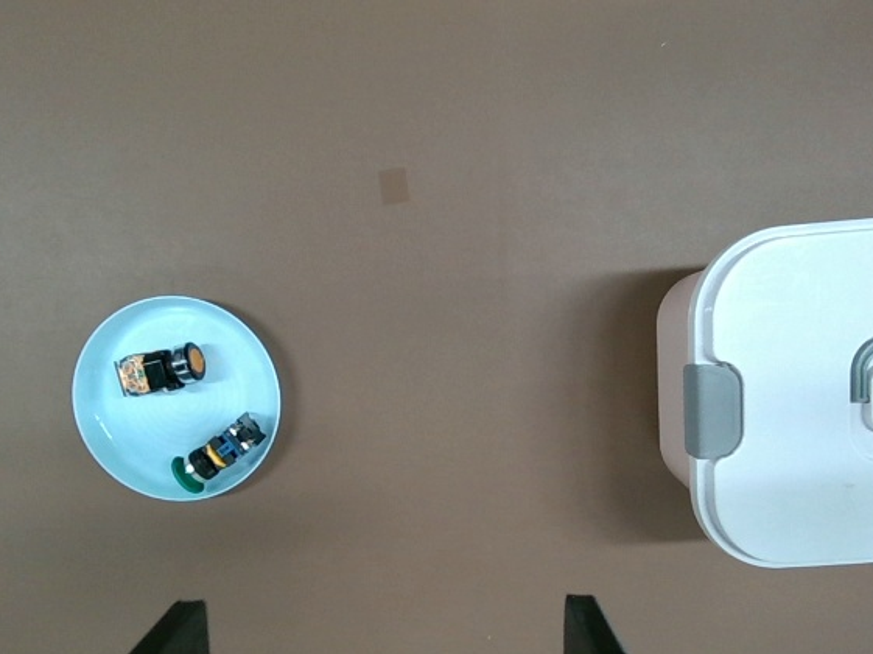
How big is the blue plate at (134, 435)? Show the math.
Real size ~ 18.7 cm
Opposite edges: (72, 398), (279, 398)
Size in pixels = 279 - 72 = 207 px
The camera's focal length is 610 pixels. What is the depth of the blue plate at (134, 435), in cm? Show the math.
Depth = focal length * real size / size in pixels = 610 * 18.7 / 207 = 55.1 cm
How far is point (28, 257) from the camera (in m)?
0.539
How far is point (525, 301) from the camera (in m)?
0.548
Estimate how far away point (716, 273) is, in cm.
39.8
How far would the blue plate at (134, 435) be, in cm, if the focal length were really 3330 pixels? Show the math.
Depth = focal length * real size / size in pixels = 3330 * 18.7 / 207 = 300.8 cm
